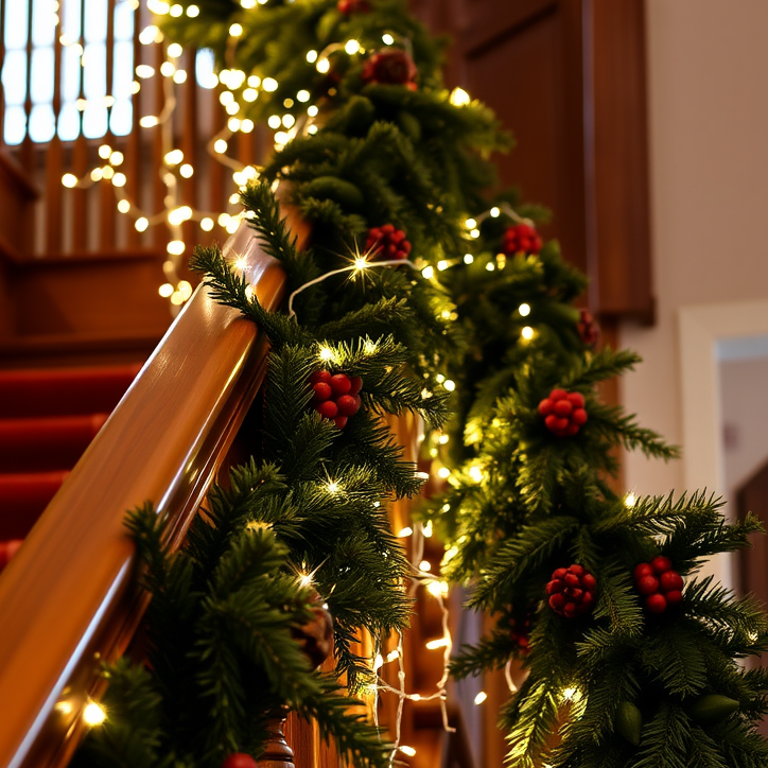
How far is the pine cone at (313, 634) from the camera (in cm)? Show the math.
Edge pixels: (313, 590), (314, 668)
Physical span ~ 6.1 cm
Span in pixels = sqrt((314 - 313)**2 + (668 - 590)**2) = 78 px
Focal length ~ 1370 px
Depth = focal length * physical span / span in pixels = 1370 * 6.1 / 78 = 107.1 cm
